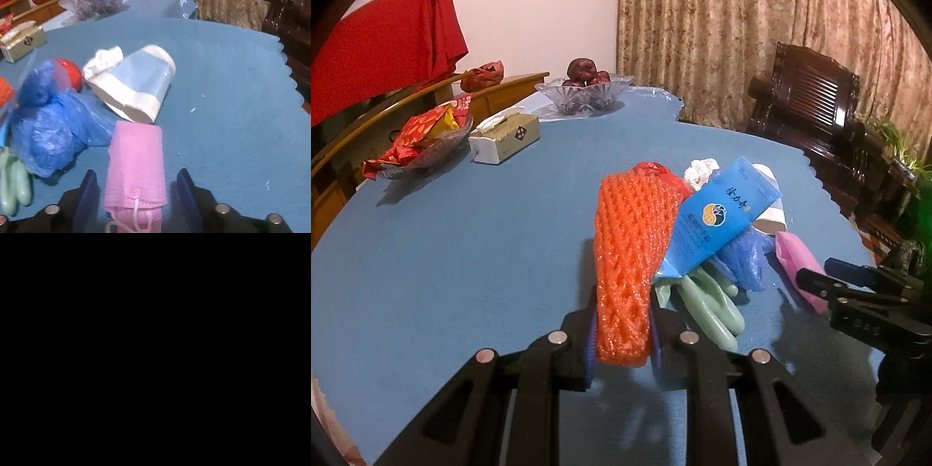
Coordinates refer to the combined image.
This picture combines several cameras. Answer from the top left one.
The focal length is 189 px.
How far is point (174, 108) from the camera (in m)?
0.19
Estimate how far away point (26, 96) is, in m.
0.13
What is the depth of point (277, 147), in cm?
14.0
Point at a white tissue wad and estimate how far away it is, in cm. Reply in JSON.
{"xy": [106, 58], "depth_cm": 22.7}
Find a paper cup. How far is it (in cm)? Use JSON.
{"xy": [136, 87], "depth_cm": 18.7}
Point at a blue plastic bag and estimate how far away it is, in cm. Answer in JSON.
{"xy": [57, 124], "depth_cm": 14.3}
